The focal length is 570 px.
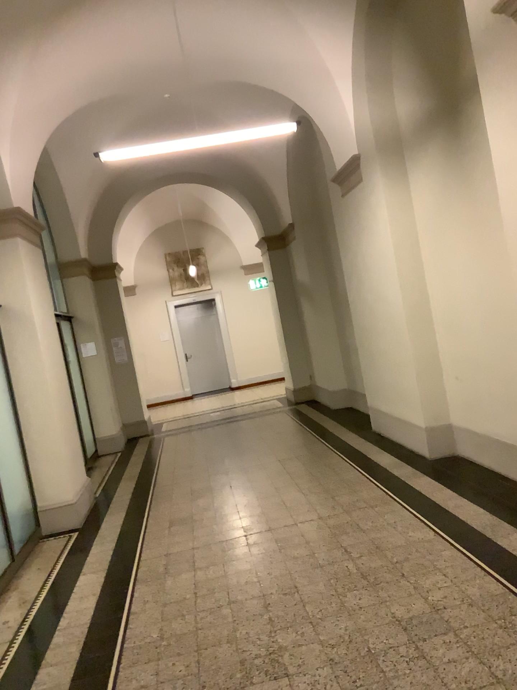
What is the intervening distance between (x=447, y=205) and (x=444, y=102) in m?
0.77

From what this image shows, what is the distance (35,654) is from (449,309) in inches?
151

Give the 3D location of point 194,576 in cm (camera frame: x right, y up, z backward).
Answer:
(-41, -155, -372)

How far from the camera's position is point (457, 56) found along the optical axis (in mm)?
4004

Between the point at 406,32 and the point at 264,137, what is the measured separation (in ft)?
4.80

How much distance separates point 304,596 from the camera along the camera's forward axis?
323cm

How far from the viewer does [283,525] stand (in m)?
4.34

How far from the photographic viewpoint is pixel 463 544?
11.4ft

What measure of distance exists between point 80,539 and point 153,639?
2072 mm

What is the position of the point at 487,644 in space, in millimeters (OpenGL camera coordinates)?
(1014, -1350, -2531)

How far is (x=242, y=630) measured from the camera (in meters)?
2.98

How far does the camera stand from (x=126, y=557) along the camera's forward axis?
167 inches

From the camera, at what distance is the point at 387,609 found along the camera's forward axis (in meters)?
2.93

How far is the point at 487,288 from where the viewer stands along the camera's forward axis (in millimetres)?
4336

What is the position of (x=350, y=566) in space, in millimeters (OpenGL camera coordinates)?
(562, -1383, -3479)

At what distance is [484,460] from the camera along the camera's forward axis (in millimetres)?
4820
